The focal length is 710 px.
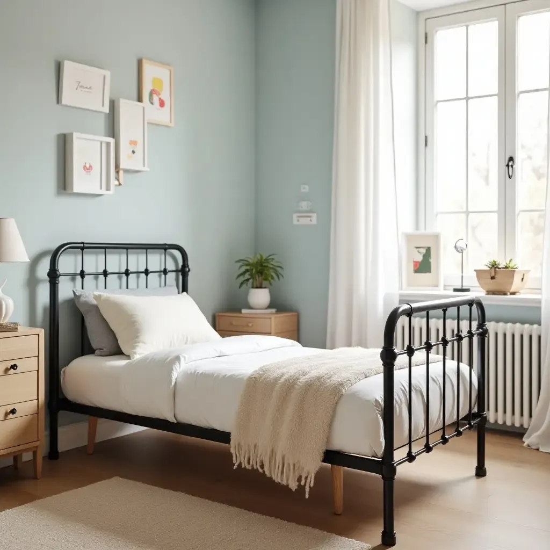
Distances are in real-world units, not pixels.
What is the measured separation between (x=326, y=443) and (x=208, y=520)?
56 centimetres

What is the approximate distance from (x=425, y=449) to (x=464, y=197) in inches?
83.5

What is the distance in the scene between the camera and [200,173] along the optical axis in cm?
457

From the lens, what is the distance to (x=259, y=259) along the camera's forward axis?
470cm

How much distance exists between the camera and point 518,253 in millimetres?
4293

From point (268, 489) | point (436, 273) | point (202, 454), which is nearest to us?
point (268, 489)

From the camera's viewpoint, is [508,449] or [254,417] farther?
[508,449]

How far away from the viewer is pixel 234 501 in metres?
2.97

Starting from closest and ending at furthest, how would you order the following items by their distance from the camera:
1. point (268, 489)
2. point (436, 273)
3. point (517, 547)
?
point (517, 547)
point (268, 489)
point (436, 273)

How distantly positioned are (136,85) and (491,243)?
7.69ft

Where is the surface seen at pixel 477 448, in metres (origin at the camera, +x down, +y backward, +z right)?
(0.81, -3.33, 0.95)

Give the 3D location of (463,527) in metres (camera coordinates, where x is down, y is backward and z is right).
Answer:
(0.96, -2.69, 0.71)

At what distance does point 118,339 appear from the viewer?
11.8 feet

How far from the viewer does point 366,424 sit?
256 centimetres

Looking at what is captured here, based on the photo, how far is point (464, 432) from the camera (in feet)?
13.5

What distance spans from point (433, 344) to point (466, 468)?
91 centimetres

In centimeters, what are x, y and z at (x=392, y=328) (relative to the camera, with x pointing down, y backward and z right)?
(19, -259, 43)

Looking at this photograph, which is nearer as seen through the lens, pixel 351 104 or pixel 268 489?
pixel 268 489

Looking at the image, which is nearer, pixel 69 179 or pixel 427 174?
pixel 69 179

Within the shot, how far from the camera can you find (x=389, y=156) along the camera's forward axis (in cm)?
441

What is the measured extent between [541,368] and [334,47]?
93.8 inches

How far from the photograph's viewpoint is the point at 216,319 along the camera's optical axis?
15.3 feet

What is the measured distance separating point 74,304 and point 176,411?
1.02 metres
